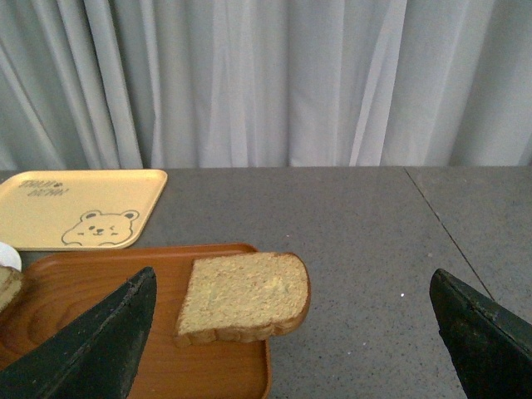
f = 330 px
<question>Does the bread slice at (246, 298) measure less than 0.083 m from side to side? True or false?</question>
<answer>False.</answer>
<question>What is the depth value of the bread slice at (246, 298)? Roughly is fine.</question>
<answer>Approximately 0.36 m.</answer>
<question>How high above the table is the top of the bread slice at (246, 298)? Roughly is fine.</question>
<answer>Approximately 0.04 m.</answer>
